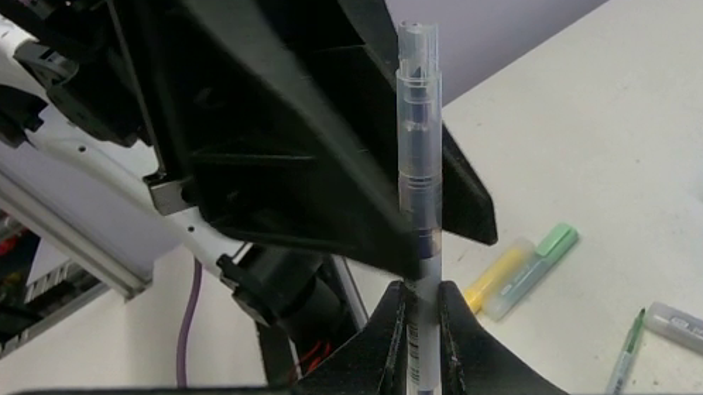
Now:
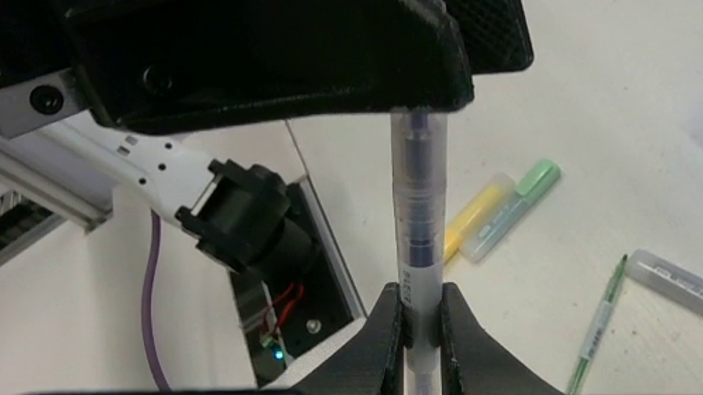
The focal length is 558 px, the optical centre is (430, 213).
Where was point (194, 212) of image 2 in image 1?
[234, 260]
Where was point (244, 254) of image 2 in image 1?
[277, 304]
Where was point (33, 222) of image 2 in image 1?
[72, 296]
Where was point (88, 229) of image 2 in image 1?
[127, 297]
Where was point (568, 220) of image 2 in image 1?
[586, 279]
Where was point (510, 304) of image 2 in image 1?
[531, 358]
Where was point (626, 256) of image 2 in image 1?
[643, 309]
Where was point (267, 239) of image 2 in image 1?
[299, 292]
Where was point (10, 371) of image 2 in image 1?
out of view
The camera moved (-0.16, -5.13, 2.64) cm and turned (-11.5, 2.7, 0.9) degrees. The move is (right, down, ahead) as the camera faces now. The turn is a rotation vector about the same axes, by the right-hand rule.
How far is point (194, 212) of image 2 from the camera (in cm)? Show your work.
Same point in image 1: (234, 260)
Lens distortion: small
Without the rotation = (234, 260) rotated by (11.5, -2.7, -0.9) degrees = (203, 151)
Shift in y = 151 - 212 = -61 px
Pixels from centre = 151 - 213 = -62 px
Depth = (focal length * move down - pixels from centre * move ahead) / shift = (558 * (-5.13) - (-62) * 2.64) / (-61) = (-2862.54 - (-163.68)) / (-61) = -2698.86 / (-61) = 44.2 cm
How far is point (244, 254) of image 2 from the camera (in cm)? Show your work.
Same point in image 1: (277, 304)
Lens distortion: small
Without the rotation = (277, 304) rotated by (11.5, -2.7, -0.9) degrees = (251, 194)
Shift in y = 194 - 254 = -60 px
Pixels from centre = 194 - 213 = -19 px
Depth = (focal length * move down - pixels from centre * move ahead) / shift = (558 * (-5.13) - (-19) * 2.64) / (-60) = (-2862.54 - (-50.16)) / (-60) = -2812.38 / (-60) = 46.9 cm
